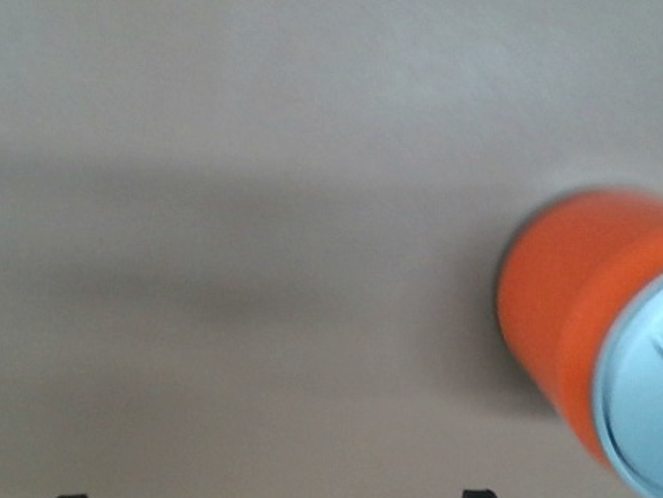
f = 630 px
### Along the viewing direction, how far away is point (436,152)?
Point (436,152) sits about 520 mm away.

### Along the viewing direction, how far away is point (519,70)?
Point (519,70) sits about 505 mm away.

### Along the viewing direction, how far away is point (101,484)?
Point (101,484) sits about 593 mm away.

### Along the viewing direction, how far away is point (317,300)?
Point (317,300) sits about 549 mm away.

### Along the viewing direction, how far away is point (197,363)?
Point (197,363) sits about 564 mm away.

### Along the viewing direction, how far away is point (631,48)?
Point (631,48) sits about 500 mm away.

